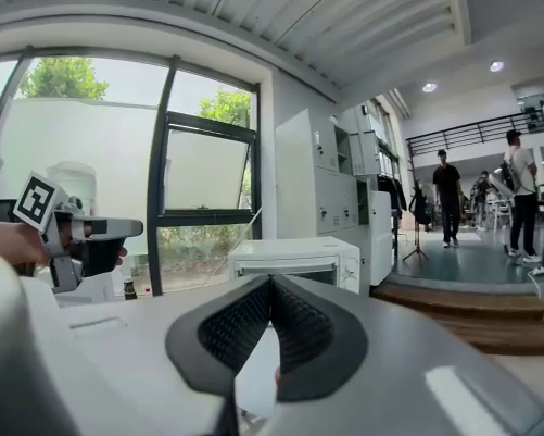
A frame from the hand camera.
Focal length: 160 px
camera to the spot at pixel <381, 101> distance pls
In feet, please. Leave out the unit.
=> 12.6
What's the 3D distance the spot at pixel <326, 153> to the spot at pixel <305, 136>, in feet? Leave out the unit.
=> 0.6
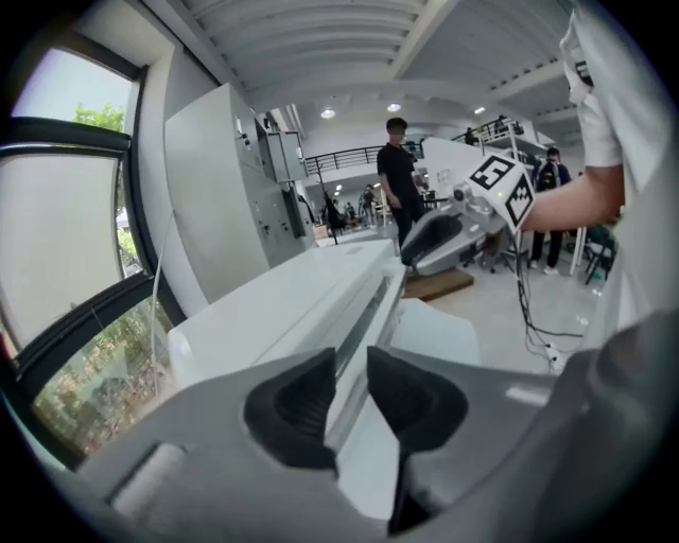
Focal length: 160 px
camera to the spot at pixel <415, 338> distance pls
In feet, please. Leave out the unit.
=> 1.3
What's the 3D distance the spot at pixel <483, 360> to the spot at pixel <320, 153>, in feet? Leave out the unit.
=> 23.7
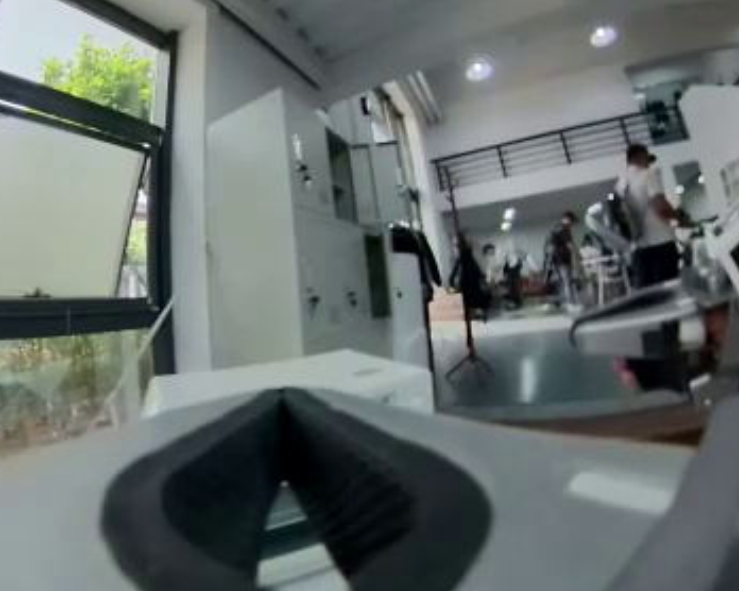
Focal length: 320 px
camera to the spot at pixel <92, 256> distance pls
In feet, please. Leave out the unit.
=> 3.4
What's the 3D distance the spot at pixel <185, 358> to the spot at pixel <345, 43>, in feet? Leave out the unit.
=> 7.4
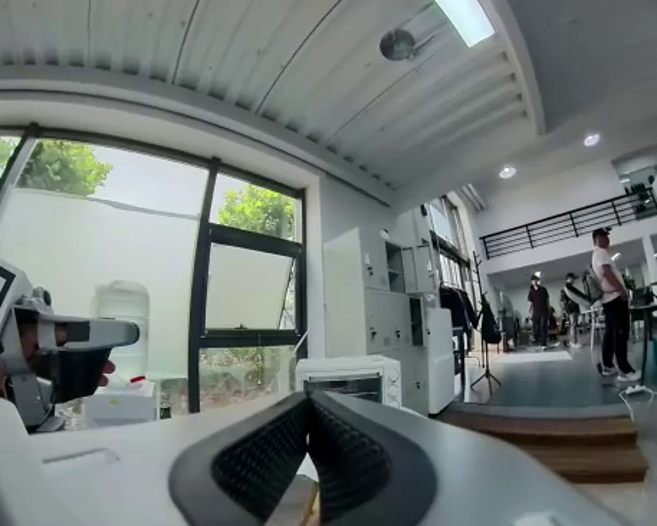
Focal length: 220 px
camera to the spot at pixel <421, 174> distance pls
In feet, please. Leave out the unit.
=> 8.0
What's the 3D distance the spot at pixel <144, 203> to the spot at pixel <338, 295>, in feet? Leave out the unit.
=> 5.3
